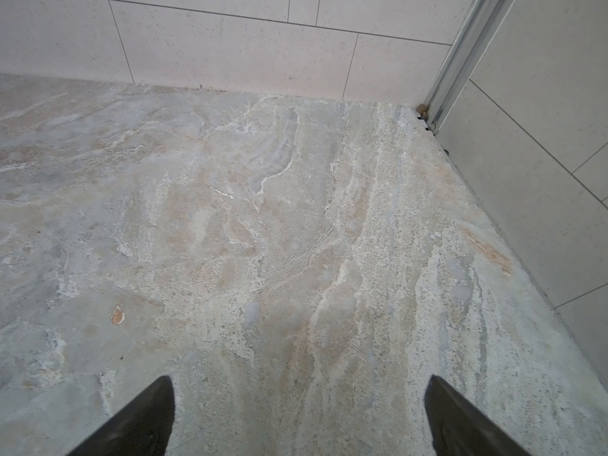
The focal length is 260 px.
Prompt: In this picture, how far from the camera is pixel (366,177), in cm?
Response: Pixel (366,177) sits about 29.8 centimetres away.

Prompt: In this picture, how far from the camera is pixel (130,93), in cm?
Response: Pixel (130,93) sits about 34.6 centimetres away.

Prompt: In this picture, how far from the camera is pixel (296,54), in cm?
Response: Pixel (296,54) sits about 37.0 centimetres away.

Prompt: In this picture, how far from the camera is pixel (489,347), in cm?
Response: Pixel (489,347) sits about 19.2 centimetres away.

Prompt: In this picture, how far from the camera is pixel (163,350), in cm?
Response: Pixel (163,350) sits about 15.7 centimetres away.

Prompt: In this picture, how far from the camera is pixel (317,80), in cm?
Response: Pixel (317,80) sits about 39.7 centimetres away.

